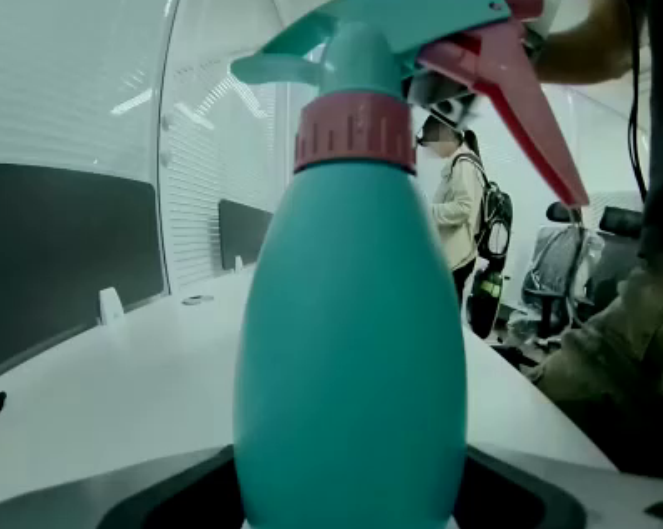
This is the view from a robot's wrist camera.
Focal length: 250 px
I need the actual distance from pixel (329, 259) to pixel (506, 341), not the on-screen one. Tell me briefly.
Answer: A string stretched from pixel (329, 259) to pixel (506, 341) would measure 65.0 inches.
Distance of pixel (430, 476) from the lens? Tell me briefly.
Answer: In camera coordinates, pixel (430, 476) has a depth of 2.0 inches.
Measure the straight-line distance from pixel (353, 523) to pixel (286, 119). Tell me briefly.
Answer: A straight line from pixel (353, 523) to pixel (286, 119) would be 66.1 inches long.
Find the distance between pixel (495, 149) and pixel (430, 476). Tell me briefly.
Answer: The segment joining pixel (495, 149) and pixel (430, 476) has a length of 99.5 inches.
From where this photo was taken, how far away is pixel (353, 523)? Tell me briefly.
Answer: The camera sees pixel (353, 523) at a depth of 1.8 inches.
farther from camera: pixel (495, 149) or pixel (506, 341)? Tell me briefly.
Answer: Between pixel (495, 149) and pixel (506, 341), the object deeper in the scene is pixel (495, 149).
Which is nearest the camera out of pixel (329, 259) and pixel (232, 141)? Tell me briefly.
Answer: Looking at pixel (329, 259) and pixel (232, 141), what sits nearer the lens is pixel (329, 259).
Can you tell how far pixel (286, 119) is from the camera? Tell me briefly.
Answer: Pixel (286, 119) is at a depth of 56.1 inches.
